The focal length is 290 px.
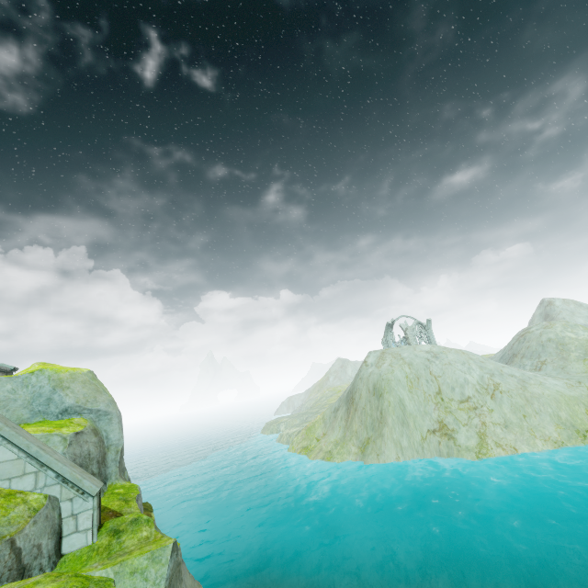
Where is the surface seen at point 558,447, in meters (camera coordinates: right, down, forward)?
(16.96, 9.88, 18.88)

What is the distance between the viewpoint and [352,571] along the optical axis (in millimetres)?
17078

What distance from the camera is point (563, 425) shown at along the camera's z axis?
19906mm

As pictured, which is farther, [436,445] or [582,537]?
[436,445]

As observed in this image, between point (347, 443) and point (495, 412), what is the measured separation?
12.2 m

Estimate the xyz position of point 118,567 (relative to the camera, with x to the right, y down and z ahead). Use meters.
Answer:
(-3.75, 5.83, 6.27)

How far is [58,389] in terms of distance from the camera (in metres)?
10.6

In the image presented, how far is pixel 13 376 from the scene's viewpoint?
10383 millimetres

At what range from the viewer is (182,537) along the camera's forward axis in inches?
897

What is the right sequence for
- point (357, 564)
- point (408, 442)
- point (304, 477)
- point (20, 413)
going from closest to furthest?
point (20, 413)
point (357, 564)
point (408, 442)
point (304, 477)

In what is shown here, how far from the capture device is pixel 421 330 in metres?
54.5

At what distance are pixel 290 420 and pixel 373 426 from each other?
28454 mm

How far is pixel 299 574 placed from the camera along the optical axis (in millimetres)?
18141

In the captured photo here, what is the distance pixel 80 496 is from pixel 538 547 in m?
20.3

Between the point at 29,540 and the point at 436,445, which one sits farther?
the point at 436,445

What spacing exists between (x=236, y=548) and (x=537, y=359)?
30.0 m

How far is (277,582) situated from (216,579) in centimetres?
403

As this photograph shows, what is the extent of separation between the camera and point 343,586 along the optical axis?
16656mm

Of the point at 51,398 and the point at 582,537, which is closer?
the point at 51,398

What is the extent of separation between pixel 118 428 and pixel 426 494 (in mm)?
20730

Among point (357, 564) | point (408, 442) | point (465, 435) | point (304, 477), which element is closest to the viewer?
point (357, 564)

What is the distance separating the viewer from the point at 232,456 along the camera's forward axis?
50.5m

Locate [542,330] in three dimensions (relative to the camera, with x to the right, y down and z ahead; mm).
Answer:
(24514, 3580, 29000)
